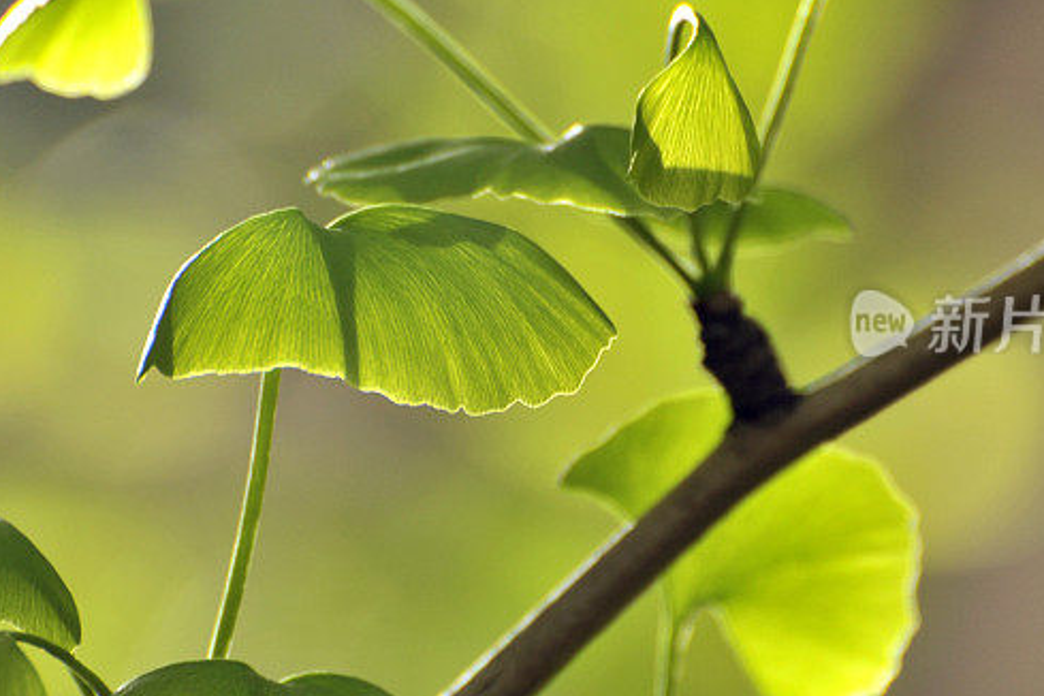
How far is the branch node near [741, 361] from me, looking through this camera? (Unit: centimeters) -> Approx. 25 centimeters
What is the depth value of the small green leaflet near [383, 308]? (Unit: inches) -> Approx. 8 inches
